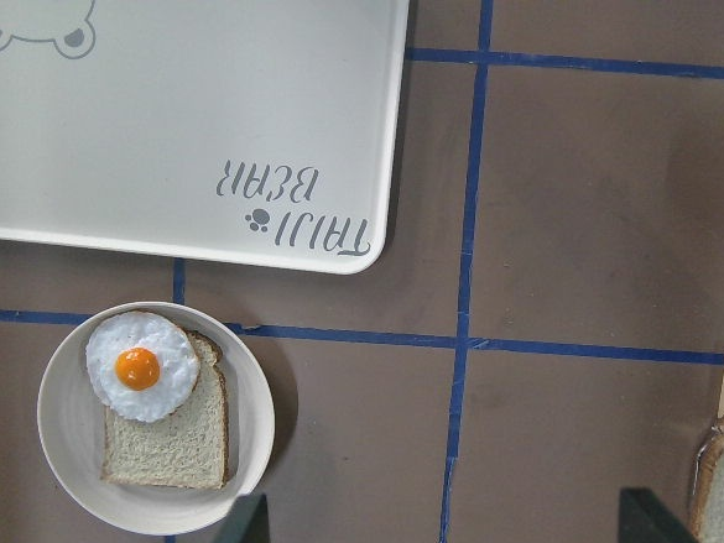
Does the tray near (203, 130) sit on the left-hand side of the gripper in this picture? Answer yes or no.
yes
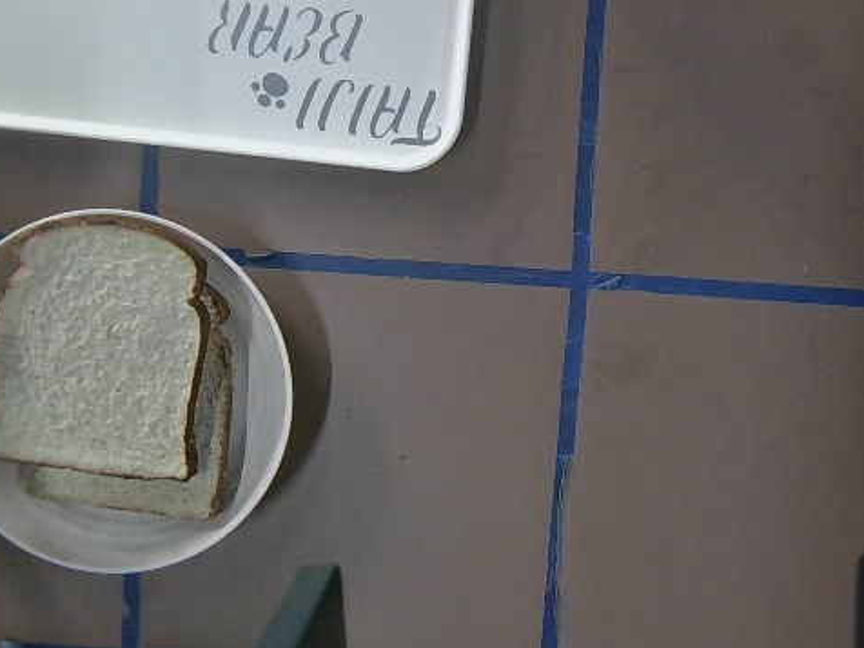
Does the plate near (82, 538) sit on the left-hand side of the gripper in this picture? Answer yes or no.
yes
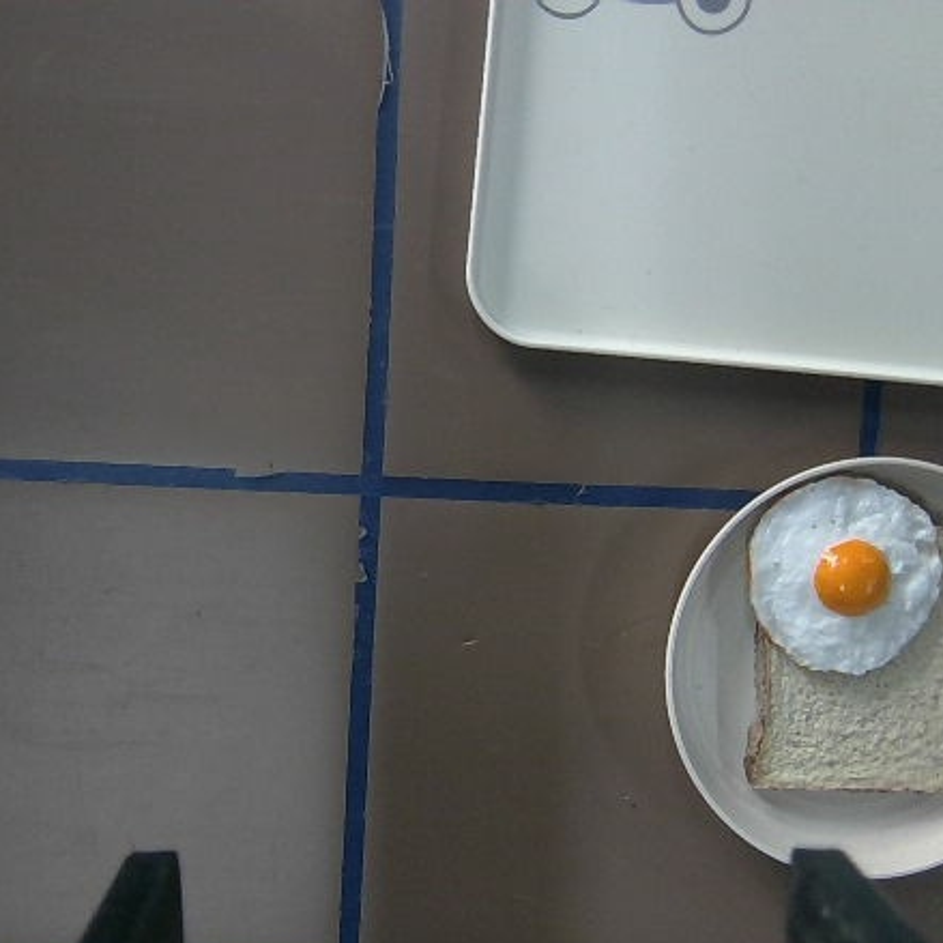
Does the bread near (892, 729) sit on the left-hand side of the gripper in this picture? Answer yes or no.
no
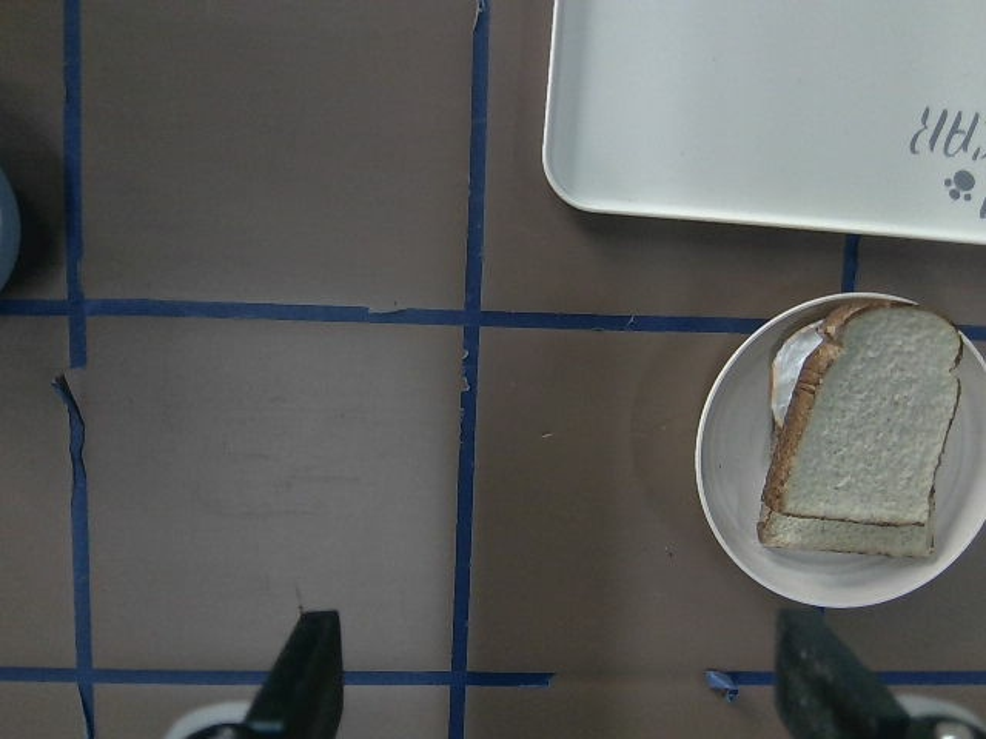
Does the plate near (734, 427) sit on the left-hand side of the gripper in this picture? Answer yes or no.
no
